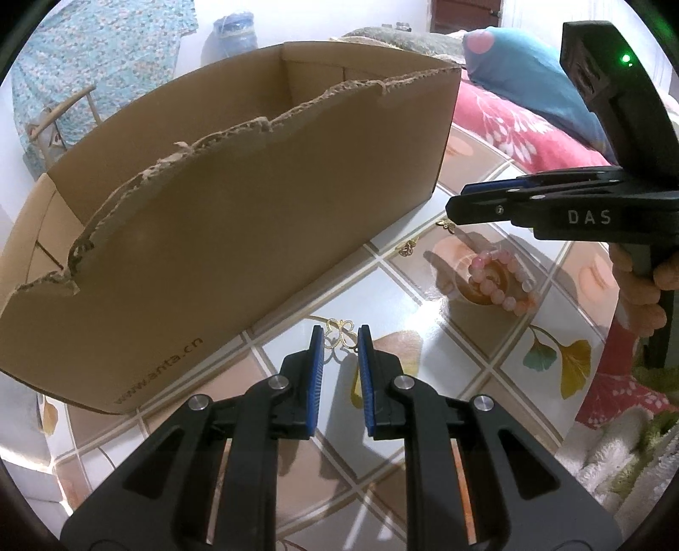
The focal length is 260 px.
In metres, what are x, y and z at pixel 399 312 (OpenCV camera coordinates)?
(0.034, 0.025, 0.148)

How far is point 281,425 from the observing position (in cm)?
6.3

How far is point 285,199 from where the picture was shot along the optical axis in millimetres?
100

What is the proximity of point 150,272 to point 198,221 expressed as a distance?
0.03 metres

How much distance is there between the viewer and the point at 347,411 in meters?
0.12

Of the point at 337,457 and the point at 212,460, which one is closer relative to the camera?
the point at 212,460

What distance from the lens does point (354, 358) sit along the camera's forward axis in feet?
0.44

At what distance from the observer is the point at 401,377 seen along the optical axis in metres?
0.08

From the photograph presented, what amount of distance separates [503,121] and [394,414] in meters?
0.38

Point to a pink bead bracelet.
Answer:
(502, 281)

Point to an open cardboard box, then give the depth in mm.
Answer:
(238, 203), 84 mm

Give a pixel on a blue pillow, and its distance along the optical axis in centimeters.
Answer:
[522, 85], 28.9 centimeters

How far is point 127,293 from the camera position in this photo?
0.07 m

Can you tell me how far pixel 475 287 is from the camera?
0.15m

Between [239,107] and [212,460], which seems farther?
[239,107]

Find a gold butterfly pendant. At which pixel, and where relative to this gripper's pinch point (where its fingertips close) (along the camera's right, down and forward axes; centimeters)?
(339,333), offset (-0.1, 0.1, 1.2)

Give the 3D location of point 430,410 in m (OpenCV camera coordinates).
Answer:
(0.026, 0.041, 0.065)

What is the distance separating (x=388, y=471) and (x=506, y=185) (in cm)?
17.6

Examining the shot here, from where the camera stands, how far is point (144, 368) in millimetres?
98

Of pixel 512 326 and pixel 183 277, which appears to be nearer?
pixel 183 277

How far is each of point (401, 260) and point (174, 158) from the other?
14.4cm

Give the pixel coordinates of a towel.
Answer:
[627,457]
